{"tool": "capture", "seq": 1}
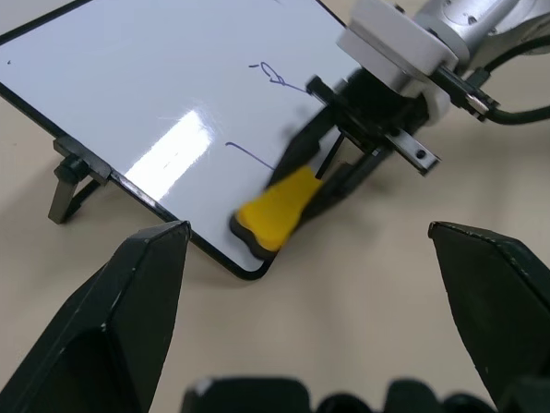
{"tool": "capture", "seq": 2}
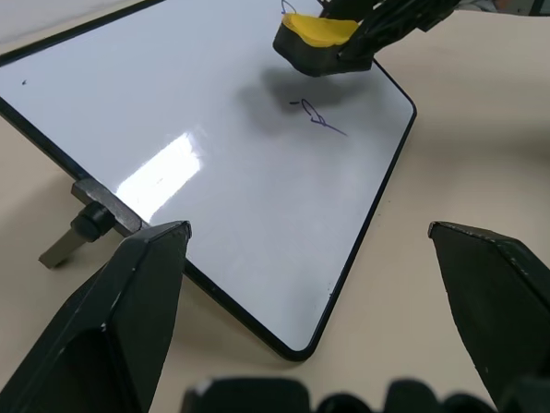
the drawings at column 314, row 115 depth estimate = 269 mm
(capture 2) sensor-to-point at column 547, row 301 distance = 61 mm
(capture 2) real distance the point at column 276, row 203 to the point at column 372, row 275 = 76 mm
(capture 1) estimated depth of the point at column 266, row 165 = 248 mm
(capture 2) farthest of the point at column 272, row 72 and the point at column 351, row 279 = The point at column 272, row 72
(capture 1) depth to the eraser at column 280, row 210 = 222 mm
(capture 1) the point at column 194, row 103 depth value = 240 mm
